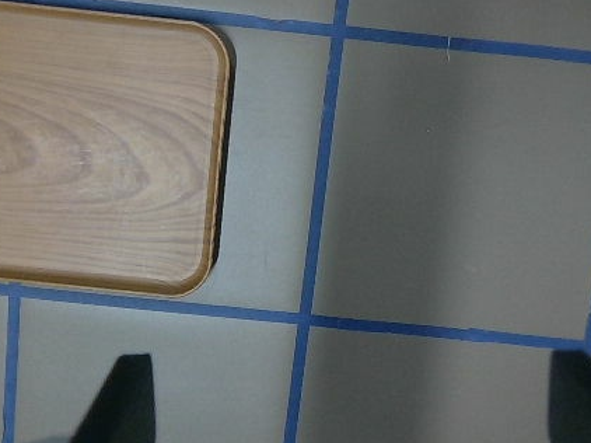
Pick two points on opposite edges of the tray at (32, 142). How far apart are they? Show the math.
Actual size ≈ 22.2 cm
Opposite edges: (15, 278), (42, 8)
Size in the image = √((42 − 15)² + (278 − 8)²) = 271 px
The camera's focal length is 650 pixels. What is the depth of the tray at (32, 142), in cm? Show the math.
Depth = focal length × actual size / size in the image = 650 × 22.2 / 271 = 53.2 cm
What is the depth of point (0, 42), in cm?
50.6
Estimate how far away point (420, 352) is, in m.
0.548
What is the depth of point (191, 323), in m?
0.543
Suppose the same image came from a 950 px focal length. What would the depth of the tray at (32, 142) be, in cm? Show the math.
Depth = focal length × actual size / size in the image = 950 × 22.2 / 271 = 77.8 cm
